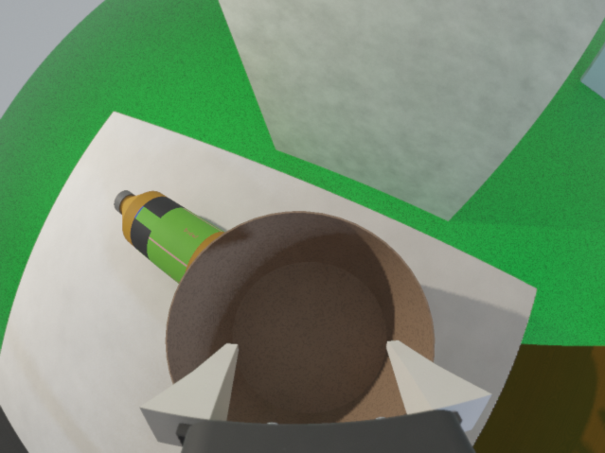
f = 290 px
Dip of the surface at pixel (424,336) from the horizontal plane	87°
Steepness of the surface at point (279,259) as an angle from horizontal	75°
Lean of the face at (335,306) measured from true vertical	90°
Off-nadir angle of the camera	20°
